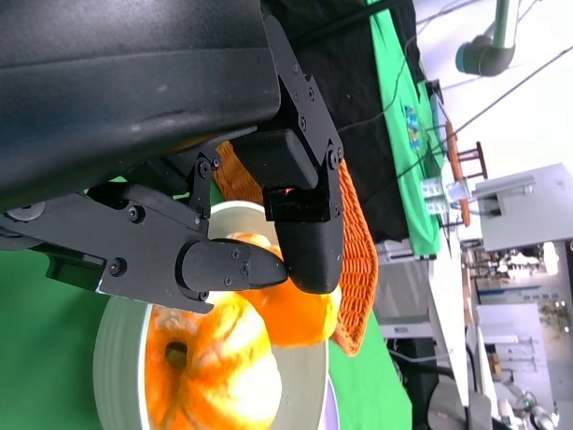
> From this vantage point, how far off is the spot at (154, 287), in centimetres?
approximately 9.1cm
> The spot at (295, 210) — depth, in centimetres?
approximately 14.0cm
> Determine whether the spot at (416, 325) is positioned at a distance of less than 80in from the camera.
yes
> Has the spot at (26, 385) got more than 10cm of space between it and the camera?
yes
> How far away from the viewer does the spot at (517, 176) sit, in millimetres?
approximately 1425mm
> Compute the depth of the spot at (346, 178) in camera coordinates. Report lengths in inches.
approximately 19.3in
